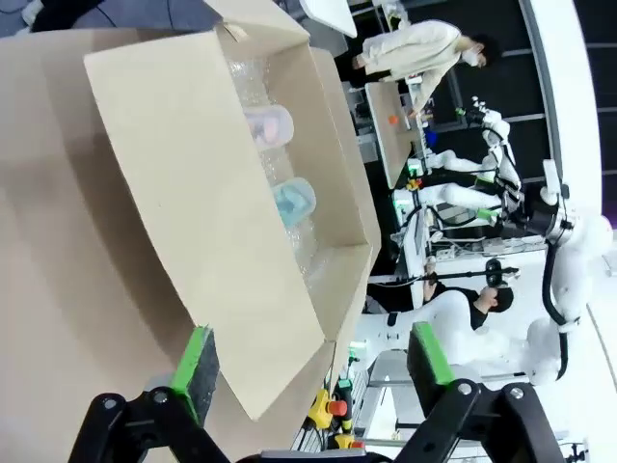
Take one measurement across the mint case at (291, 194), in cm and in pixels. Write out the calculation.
Physical span ≈ 6.4 cm
Edges: (285, 181), (304, 218)
Span in pixels = √((304 − 285)² + (218 − 181)²) = 42 px
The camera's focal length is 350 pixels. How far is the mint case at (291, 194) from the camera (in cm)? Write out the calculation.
Distance = focal length × physical span / span in pixels = 350 × 6.4 / 42 = 53.3 cm
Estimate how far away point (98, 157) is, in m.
0.26
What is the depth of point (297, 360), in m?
0.34
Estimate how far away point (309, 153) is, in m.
0.56
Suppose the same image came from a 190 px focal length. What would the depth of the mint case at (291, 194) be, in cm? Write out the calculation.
Distance = focal length × physical span / span in pixels = 190 × 6.4 / 42 = 29.0 cm
